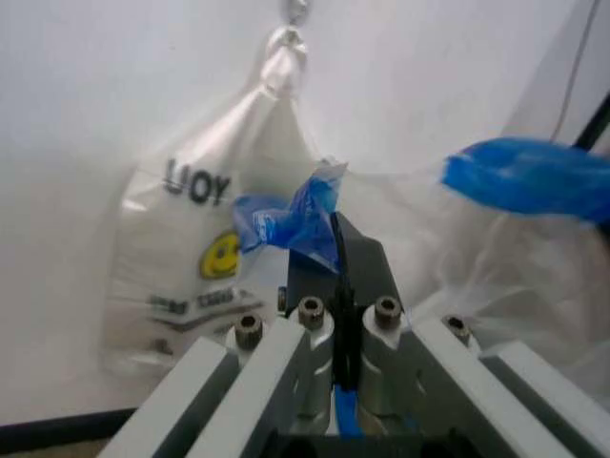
(1) Guess how far the surface at <148, 61> is from the lens.
Options: 105 cm | 184 cm | 34 cm | 60 cm
Solution: 34 cm
(2) Guess how far the surface at <298, 106> is from the lens.
Options: 43 cm | 20 cm
Solution: 43 cm
(3) Guess how far the surface at <29, 126> is from the lens.
Options: 58 cm | 33 cm
Solution: 33 cm
(4) Guess how far the surface at <110, 54> is from the lens.
Options: 33 cm | 115 cm | 216 cm | 61 cm
Solution: 33 cm
(5) Guess how far the surface at <341, 135> is from the lens.
Options: 107 cm | 49 cm
Solution: 49 cm
(6) Guess how far the surface at <306, 30> is from the lens.
Options: 58 cm | 40 cm | 85 cm
Solution: 40 cm
